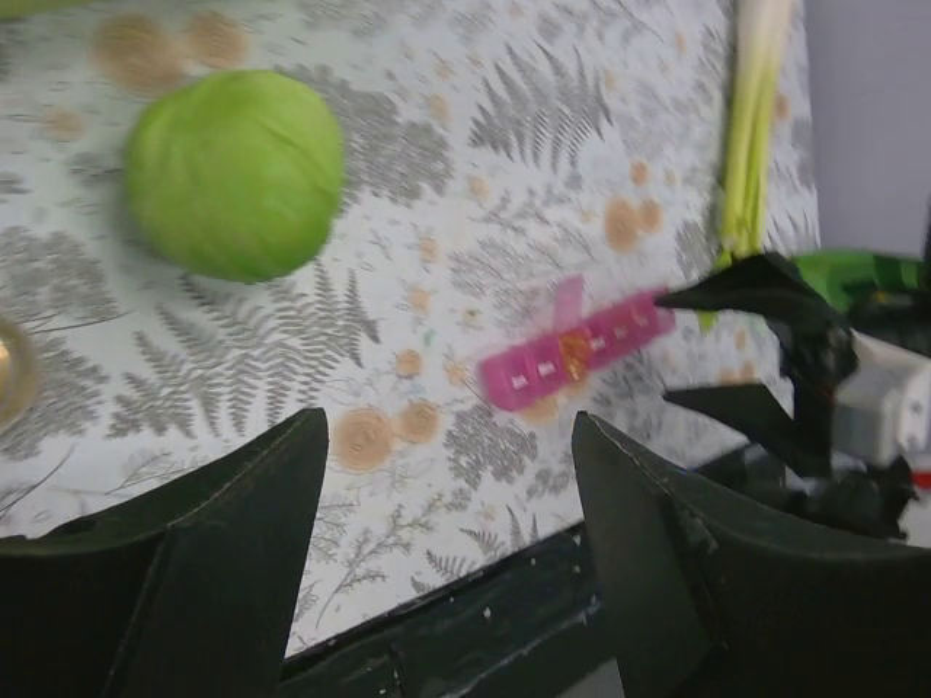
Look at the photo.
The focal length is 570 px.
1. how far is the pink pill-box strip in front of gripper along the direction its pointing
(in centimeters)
16.5
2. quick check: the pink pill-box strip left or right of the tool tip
right
